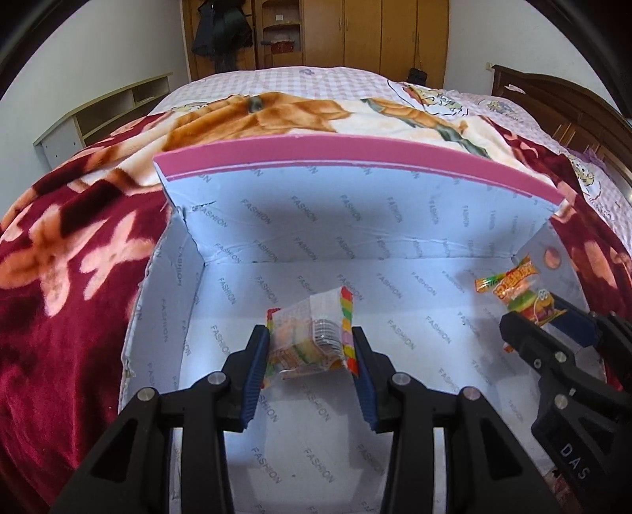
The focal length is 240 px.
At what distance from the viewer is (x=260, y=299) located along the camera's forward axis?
0.487ft

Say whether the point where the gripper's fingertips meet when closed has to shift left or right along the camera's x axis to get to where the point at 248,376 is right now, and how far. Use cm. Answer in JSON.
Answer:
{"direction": "left", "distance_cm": 2.1}

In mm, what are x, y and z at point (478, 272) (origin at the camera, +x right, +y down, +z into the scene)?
(138, 2, 157)

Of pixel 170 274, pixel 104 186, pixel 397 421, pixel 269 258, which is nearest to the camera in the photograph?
pixel 397 421

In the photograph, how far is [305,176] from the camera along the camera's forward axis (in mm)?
111

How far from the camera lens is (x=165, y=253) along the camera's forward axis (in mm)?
113

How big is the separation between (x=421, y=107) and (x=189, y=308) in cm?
76.7

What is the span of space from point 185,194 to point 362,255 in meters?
0.12

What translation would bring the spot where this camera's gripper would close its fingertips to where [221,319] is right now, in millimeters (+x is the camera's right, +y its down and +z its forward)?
(-51, -4, 10)

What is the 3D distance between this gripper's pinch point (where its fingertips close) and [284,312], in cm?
2.1

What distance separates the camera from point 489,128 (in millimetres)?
400

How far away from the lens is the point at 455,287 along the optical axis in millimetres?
150

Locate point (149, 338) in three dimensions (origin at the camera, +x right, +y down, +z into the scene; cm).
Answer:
(-7.3, 3.2, 9.4)

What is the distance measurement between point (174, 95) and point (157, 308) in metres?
0.90

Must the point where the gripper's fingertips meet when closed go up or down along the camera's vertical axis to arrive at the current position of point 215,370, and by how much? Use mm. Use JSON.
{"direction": "down", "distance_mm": 22}

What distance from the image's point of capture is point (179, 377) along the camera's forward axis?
116 millimetres

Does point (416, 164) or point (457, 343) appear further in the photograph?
point (457, 343)

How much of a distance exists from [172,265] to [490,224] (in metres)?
0.21

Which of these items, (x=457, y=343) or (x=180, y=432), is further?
(x=457, y=343)

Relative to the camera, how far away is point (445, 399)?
68mm

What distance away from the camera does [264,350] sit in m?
0.11

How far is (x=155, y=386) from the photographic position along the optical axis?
9.0 cm

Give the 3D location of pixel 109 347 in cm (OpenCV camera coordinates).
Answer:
(-12.3, 4.9, 10.9)

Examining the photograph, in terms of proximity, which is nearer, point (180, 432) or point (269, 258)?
point (180, 432)

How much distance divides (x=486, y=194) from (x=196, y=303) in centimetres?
19.8

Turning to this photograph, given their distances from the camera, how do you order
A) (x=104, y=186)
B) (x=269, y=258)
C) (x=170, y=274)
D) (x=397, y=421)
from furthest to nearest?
(x=104, y=186), (x=269, y=258), (x=170, y=274), (x=397, y=421)
